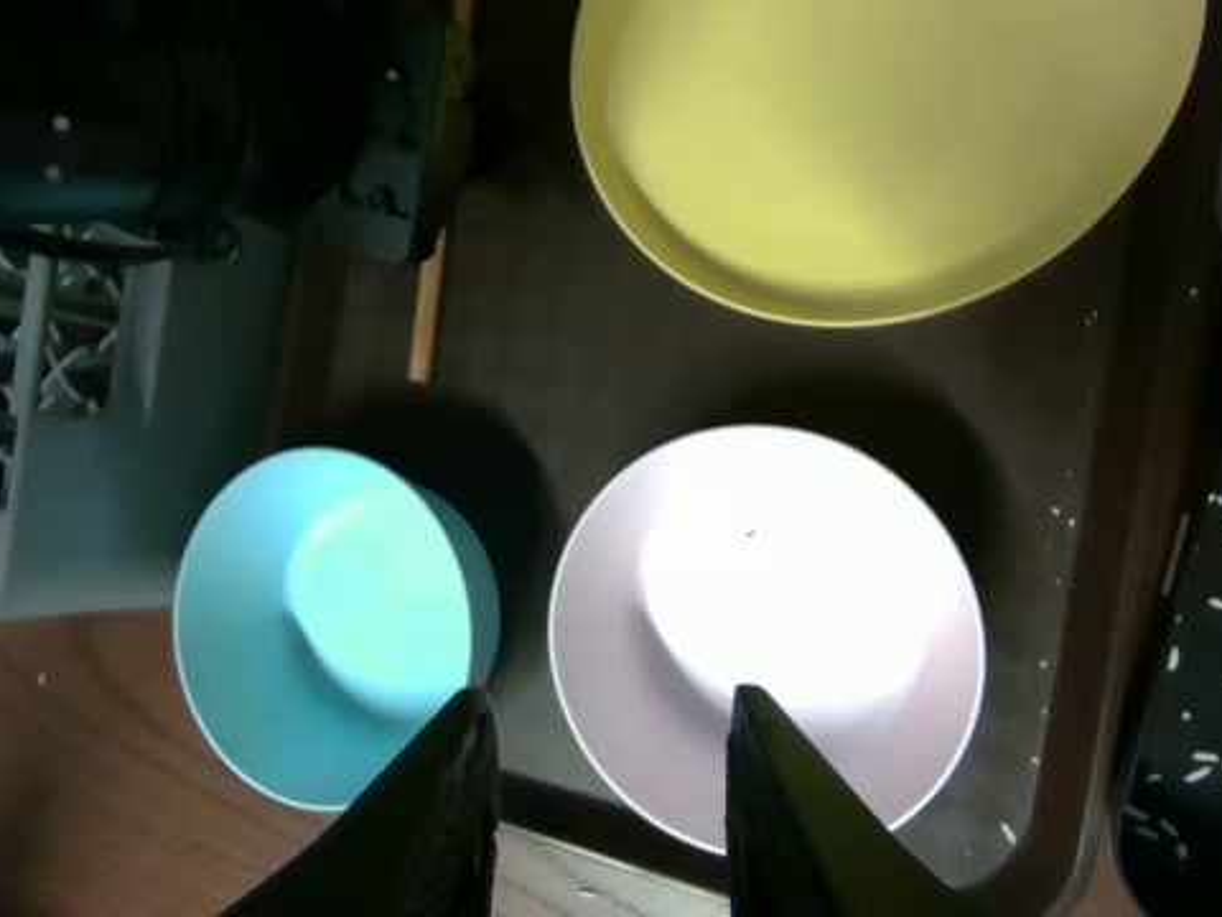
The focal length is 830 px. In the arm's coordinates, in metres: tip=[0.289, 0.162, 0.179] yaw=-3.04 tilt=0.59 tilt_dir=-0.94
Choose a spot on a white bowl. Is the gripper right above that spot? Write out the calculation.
White bowl: at (765, 571)
Spot straight below the gripper: (786, 602)
Error right in the picture ≈ -0.007 m
Error up in the picture ≈ 0.010 m
Picture right, in the arm's axes = (cos(yaw), sin(yaw)) = (cos(-3.04), sin(-3.04)) = (-0.995, -0.101)
Picture up, in the arm's axes = (-sin(yaw), cos(yaw)) = (0.101, -0.995)
Move = error right * picture right + error up * picture up = -0.007 * (-0.995, -0.101) + 0.010 * (0.101, -0.995) = (0.008, -0.009) m
New position = tip + move = (0.289, 0.162) + (0.008, -0.009) = (0.297, 0.153) m
Distance to move = sqrt(0.008^2 + (-0.009)^2) = 0.012 m
Lined up (within 0.02 m)? 0.012 < 0.02, so yes
